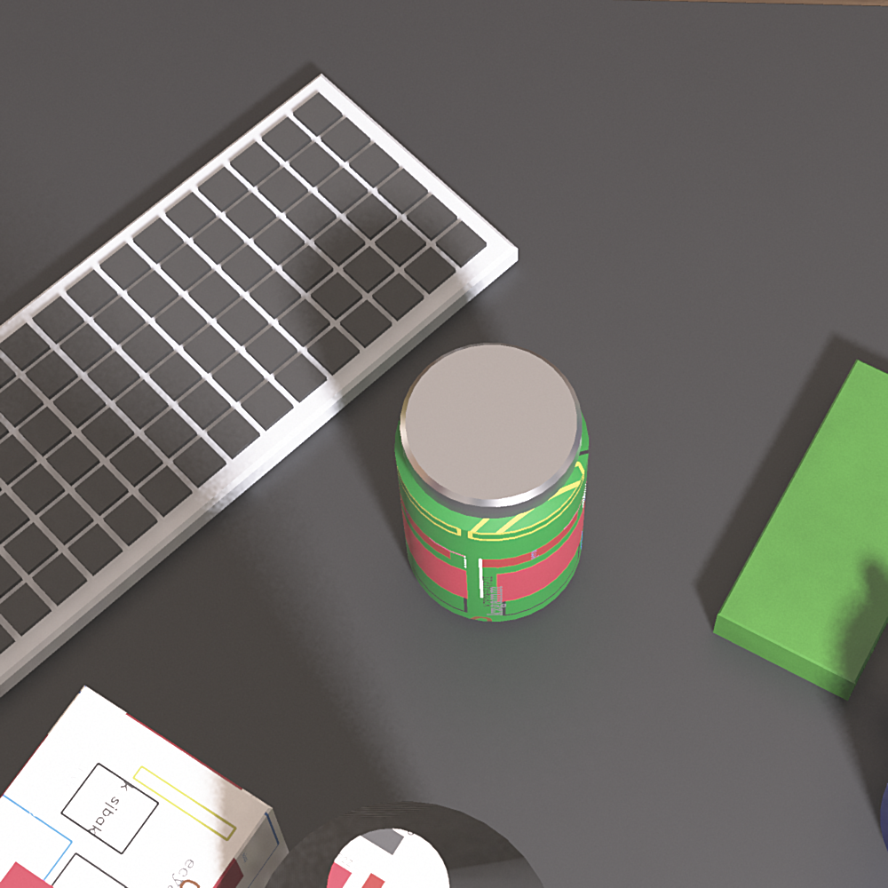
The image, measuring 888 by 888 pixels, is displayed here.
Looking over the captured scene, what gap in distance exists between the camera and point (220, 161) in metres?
0.973

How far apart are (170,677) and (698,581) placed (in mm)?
221

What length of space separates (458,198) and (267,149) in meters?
0.090

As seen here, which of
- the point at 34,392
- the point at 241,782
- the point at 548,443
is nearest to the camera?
the point at 548,443

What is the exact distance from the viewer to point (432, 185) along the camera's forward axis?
37.96 inches

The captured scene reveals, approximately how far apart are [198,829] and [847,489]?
14.12 inches

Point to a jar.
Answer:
(492, 480)

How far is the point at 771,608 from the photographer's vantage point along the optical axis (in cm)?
86.5

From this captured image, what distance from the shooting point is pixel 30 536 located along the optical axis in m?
0.894

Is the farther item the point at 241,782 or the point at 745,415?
the point at 745,415

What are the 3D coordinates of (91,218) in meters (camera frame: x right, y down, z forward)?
(-0.160, -0.102, 0.978)

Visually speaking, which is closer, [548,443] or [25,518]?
[548,443]

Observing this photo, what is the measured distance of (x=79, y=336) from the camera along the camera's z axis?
933 mm

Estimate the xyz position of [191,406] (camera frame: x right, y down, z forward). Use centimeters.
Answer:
(-10.8, -1.6, 91.8)

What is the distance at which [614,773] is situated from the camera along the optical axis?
862 mm

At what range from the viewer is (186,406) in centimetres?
91.8

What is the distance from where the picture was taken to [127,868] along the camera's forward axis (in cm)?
63.1

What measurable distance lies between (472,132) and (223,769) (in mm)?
318
